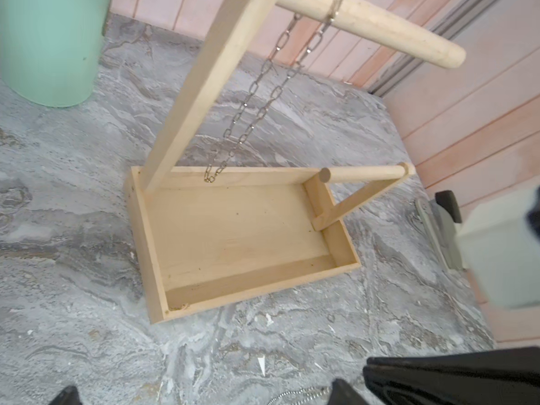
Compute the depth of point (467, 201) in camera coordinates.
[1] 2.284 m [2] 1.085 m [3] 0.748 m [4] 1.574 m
[3] 0.748 m
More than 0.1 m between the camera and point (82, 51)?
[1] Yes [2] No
[1] Yes
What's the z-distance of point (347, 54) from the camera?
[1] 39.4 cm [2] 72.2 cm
[2] 72.2 cm
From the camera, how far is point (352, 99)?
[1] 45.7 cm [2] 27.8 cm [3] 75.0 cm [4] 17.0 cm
[3] 75.0 cm
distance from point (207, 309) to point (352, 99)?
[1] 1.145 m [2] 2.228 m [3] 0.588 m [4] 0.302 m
[3] 0.588 m
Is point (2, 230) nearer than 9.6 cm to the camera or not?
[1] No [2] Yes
[1] No
